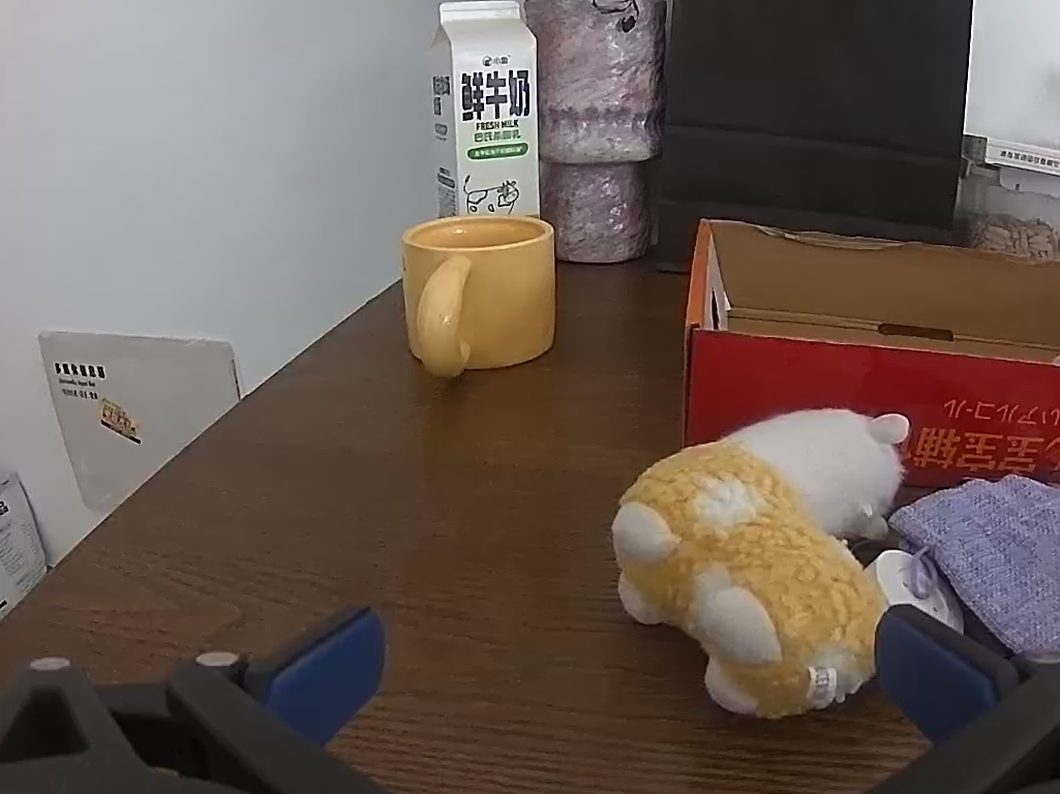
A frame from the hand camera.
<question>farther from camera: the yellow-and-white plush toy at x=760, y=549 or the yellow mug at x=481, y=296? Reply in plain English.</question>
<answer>Between the yellow-and-white plush toy at x=760, y=549 and the yellow mug at x=481, y=296, the more distant from the lens is the yellow mug.</answer>
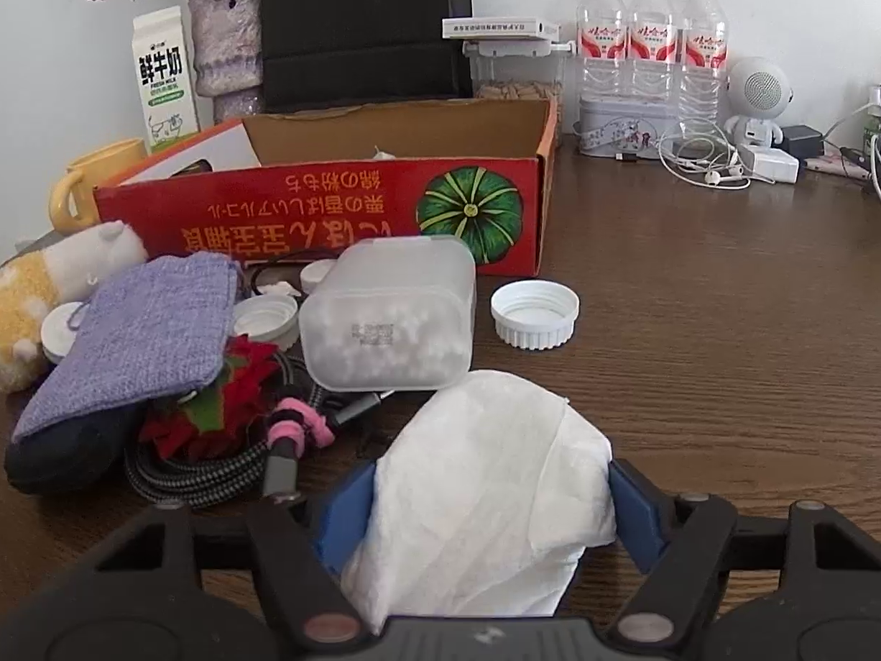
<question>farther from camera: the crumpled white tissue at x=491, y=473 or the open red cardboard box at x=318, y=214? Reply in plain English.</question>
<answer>Between the crumpled white tissue at x=491, y=473 and the open red cardboard box at x=318, y=214, the more distant from the lens is the open red cardboard box.</answer>
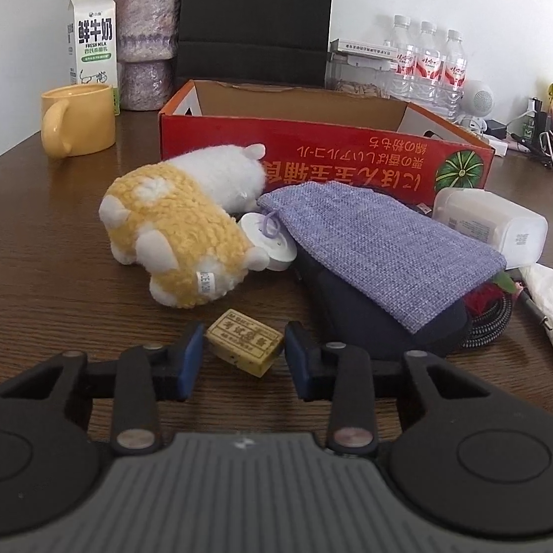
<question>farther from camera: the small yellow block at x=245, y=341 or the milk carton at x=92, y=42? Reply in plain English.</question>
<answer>Between the small yellow block at x=245, y=341 and the milk carton at x=92, y=42, the more distant from the lens is the milk carton.</answer>
